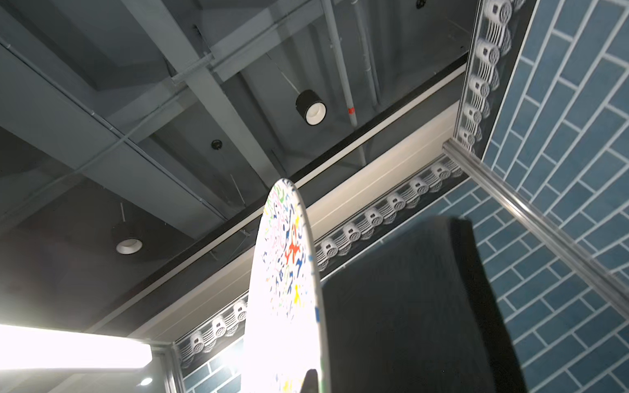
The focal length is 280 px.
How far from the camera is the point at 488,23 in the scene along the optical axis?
533 millimetres

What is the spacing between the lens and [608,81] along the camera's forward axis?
16.18 inches

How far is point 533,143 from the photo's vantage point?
1.882ft

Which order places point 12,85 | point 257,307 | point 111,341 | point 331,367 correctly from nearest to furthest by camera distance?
point 331,367
point 257,307
point 111,341
point 12,85

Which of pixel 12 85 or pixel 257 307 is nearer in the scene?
pixel 257 307

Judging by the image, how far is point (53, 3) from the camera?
1.486 m

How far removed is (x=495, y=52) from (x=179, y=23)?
1713mm

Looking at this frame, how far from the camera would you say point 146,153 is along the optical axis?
1833 millimetres

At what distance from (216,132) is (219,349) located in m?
1.638

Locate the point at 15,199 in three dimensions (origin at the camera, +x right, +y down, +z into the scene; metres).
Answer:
(-1.800, 0.022, 1.699)

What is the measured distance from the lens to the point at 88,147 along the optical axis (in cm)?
163.5

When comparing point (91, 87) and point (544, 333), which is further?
point (91, 87)

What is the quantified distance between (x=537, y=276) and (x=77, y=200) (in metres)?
2.456

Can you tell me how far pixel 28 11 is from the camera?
1453 millimetres

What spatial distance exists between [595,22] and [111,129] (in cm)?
199.3

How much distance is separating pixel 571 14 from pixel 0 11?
203.6 centimetres

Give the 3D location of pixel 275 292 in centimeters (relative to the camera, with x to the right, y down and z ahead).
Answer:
(-2.6, 6.0, 17.9)

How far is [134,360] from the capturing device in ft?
2.106

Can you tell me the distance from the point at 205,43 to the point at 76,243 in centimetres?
163.4

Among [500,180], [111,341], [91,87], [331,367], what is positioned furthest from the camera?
[91,87]

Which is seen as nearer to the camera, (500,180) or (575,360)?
(575,360)

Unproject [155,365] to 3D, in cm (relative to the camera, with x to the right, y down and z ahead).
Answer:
(-43.0, 42.9, 71.9)

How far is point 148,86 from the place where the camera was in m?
1.648
